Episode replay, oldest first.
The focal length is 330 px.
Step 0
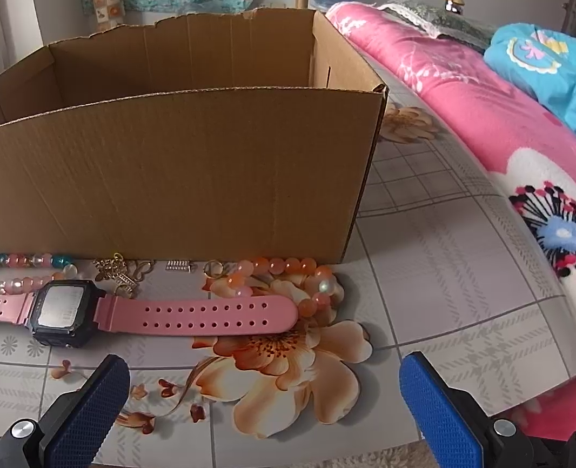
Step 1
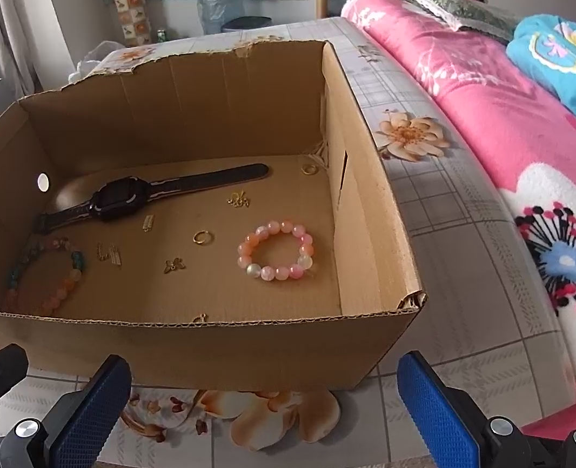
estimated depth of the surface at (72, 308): 207 mm.
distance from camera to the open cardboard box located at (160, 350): 107 mm.
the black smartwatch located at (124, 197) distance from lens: 258 mm.
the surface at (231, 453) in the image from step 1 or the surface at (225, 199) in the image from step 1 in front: The surface at (231, 453) in the image from step 1.
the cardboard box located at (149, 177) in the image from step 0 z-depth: 139 mm.
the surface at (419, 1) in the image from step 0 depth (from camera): 656 mm.
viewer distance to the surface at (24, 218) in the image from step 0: 150 mm.
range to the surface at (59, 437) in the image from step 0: 56 mm.
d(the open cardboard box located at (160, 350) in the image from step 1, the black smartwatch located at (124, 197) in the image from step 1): 192 mm.
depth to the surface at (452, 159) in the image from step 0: 279 mm.
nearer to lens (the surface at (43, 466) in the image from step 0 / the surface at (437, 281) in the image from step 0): The surface at (43, 466) in the image from step 0.
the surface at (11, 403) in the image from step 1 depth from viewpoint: 155 mm.
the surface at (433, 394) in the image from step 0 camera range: 84 mm.
